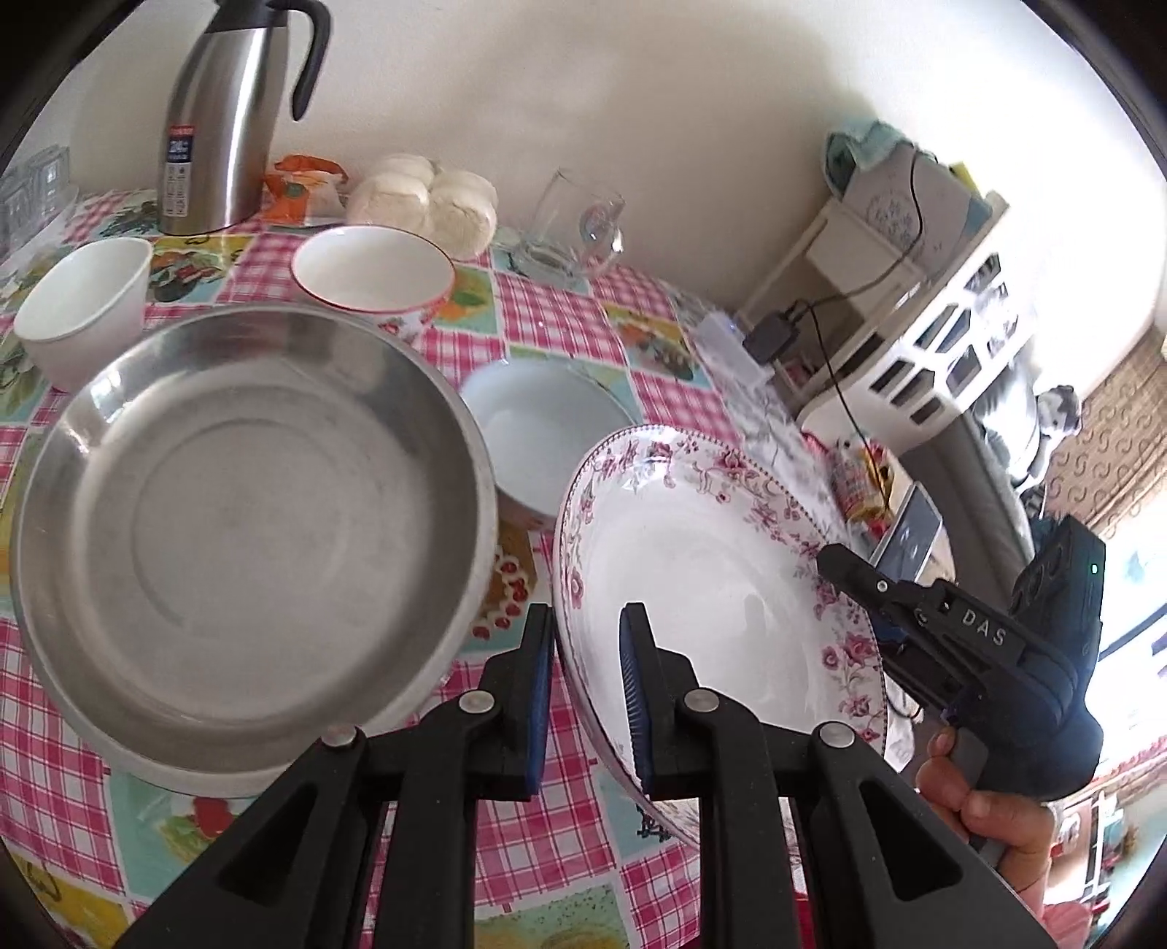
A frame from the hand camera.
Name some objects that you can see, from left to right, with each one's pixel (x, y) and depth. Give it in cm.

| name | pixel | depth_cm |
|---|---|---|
| orange plastic packet | [304, 190] | 28.3 |
| white bowl | [370, 270] | 27.5 |
| white bread bun | [397, 199] | 30.4 |
| white bread bun | [422, 168] | 33.3 |
| white bread bun | [451, 177] | 34.6 |
| white bread bun | [462, 220] | 34.4 |
| white bowl | [537, 420] | 27.3 |
| clear glass mug | [573, 235] | 39.6 |

